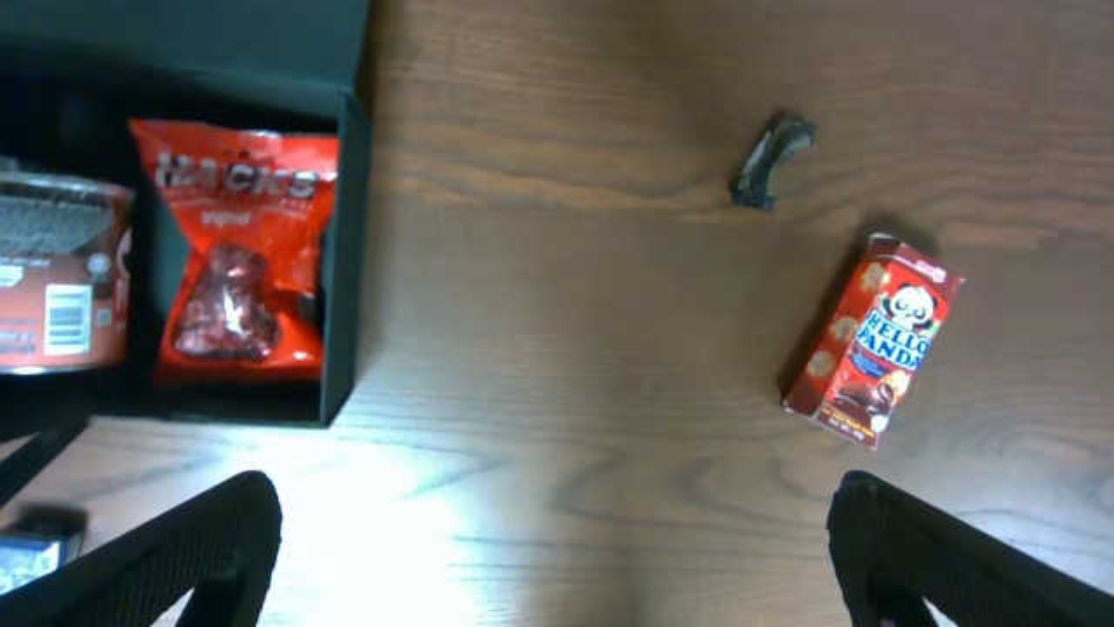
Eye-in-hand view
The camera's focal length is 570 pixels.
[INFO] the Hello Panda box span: 141 millimetres
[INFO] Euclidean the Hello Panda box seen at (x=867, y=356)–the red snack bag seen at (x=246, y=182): 423 millimetres
